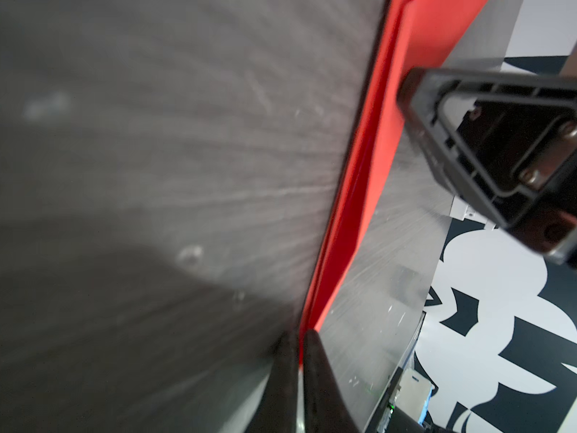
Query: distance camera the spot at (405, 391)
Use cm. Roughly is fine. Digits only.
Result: 51
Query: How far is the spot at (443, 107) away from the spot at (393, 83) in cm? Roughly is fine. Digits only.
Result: 3
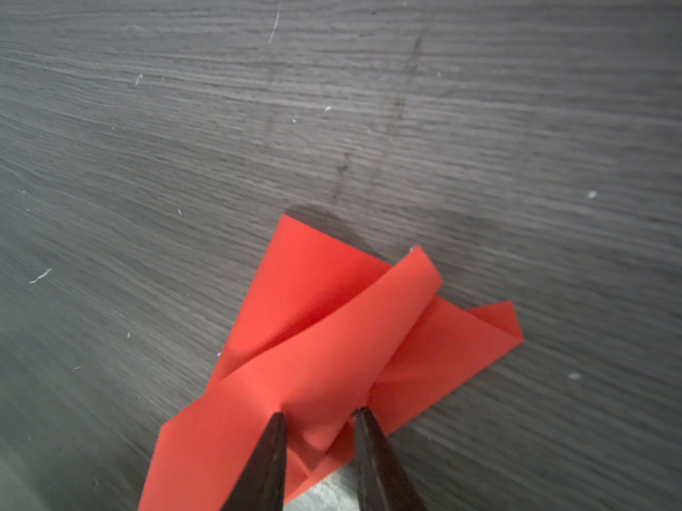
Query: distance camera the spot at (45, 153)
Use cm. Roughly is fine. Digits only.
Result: 17
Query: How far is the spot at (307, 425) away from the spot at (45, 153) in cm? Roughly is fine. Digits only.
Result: 22
